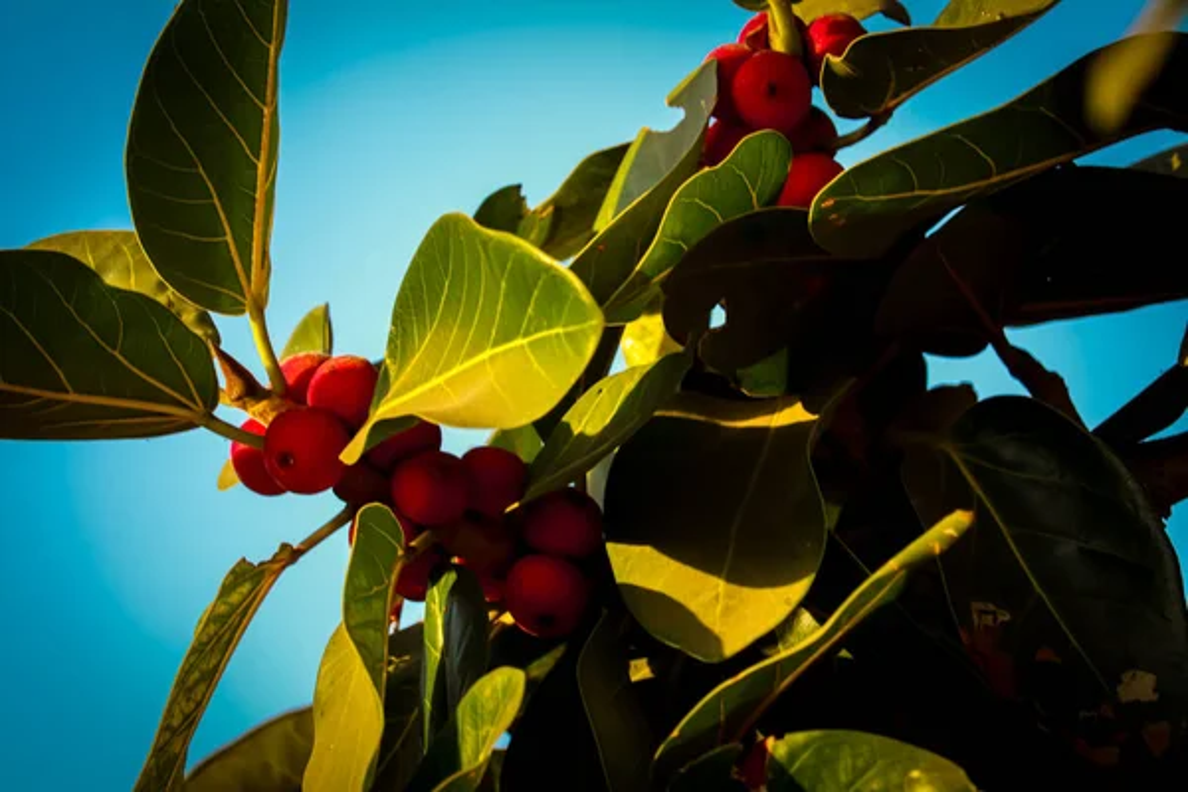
1. In this picture, how far from the camera is the small red fruit cluster located at (781, 99)?
0.377 m
2. How far is the dark shadowed leaf located at (1060, 563) from where the picture was taken?
0.339 m
3. The dark shadowed leaf located at (1060, 563) and the green leaf located at (792, 662): distance?
0.076 m
4. So how far away from us is the spot at pixel (957, 311) in this picture?
0.376 m
5. The green leaf located at (792, 662) or the ripe red fruit located at (305, 450), which one's closer?
the green leaf
